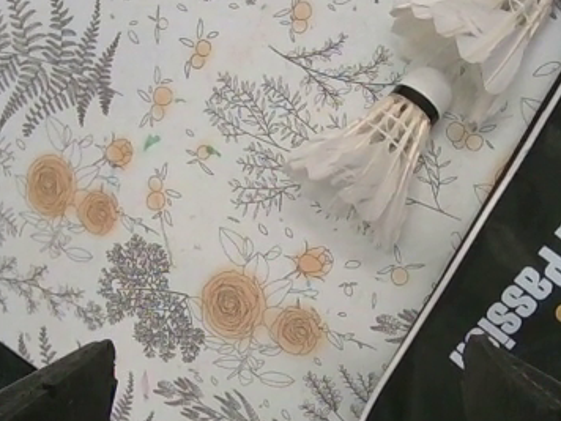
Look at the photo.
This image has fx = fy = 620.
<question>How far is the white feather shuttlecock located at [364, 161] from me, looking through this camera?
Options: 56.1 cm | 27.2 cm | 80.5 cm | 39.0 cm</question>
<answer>27.2 cm</answer>
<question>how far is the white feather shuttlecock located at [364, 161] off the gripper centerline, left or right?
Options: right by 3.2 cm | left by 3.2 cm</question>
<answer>right by 3.2 cm</answer>
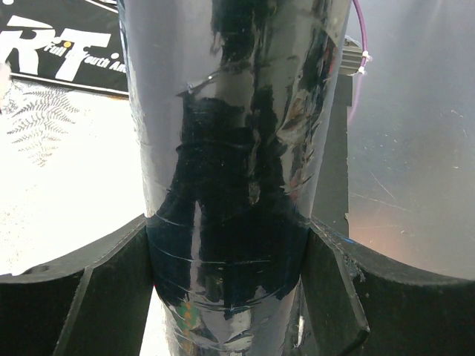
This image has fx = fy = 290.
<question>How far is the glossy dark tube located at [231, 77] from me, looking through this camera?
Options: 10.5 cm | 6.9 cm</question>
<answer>6.9 cm</answer>
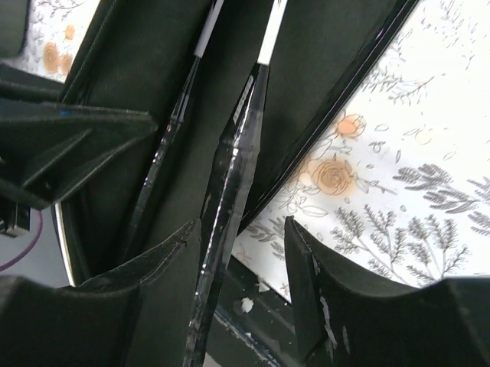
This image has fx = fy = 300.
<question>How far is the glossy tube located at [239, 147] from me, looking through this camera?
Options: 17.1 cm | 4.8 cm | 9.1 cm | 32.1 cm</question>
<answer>17.1 cm</answer>
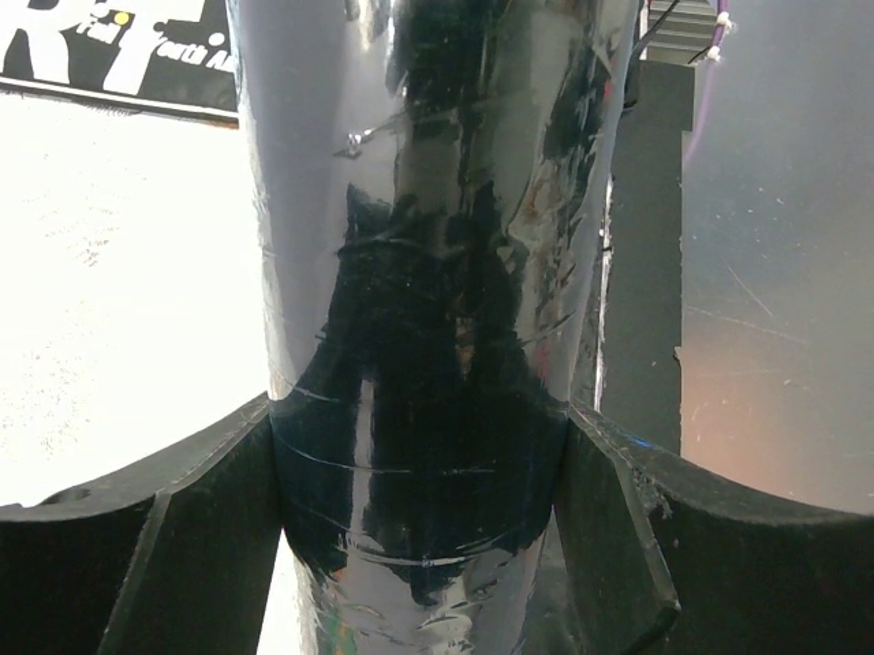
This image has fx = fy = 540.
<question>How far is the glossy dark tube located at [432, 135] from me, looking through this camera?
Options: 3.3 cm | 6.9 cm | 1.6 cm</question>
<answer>6.9 cm</answer>
